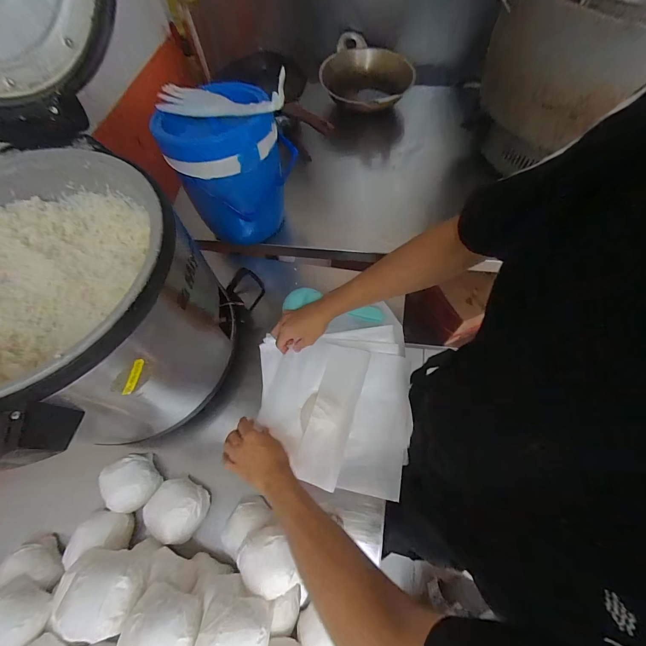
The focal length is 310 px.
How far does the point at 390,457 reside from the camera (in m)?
0.540

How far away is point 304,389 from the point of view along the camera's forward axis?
1.971 feet

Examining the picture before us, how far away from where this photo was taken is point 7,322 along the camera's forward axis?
43.6 centimetres

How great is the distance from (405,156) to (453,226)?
1.868ft

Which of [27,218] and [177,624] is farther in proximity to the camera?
[27,218]

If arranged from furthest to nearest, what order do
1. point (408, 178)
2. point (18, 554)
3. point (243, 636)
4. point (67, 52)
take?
1. point (408, 178)
2. point (18, 554)
3. point (67, 52)
4. point (243, 636)

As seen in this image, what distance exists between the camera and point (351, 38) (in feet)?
3.185

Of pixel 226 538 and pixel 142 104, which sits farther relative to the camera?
pixel 142 104

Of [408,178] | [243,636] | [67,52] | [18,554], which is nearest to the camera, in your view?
[243,636]

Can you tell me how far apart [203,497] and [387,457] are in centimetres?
31.7

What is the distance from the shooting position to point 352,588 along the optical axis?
280 millimetres

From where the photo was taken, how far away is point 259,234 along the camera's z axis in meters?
0.724

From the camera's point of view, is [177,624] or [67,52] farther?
[67,52]

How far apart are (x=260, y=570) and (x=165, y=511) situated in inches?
6.71

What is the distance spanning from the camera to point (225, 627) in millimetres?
357

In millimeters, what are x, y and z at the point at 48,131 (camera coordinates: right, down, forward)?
(-404, -283, 455)

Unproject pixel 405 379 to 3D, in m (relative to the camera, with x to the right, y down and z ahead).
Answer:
(0.159, 0.107, 0.593)

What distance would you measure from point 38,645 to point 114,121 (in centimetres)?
117.7

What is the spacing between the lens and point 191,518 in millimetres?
479

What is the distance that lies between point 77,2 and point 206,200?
0.957ft

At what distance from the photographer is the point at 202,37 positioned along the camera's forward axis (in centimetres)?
111.5

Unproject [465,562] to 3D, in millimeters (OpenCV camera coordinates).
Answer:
(194, 326, 421)

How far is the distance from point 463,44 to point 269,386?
1239 mm
